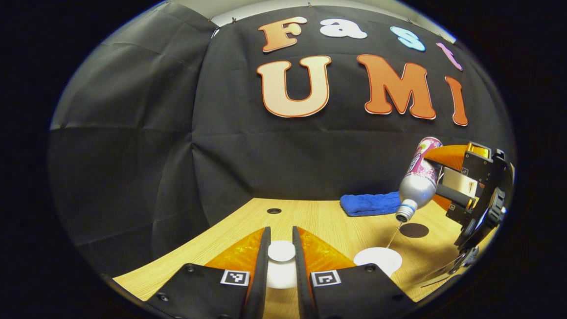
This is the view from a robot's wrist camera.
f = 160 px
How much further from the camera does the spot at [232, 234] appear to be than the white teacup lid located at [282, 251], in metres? 0.276 m
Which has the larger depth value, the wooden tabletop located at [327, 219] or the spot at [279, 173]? the spot at [279, 173]
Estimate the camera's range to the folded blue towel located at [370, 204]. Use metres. 0.499 m
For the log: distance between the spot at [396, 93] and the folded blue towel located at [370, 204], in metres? 0.508 m
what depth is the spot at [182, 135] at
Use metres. 0.553 m
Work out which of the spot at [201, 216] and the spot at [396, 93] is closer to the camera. the spot at [396, 93]
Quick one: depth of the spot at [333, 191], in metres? 0.631 m
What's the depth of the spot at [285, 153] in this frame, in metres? 0.649 m
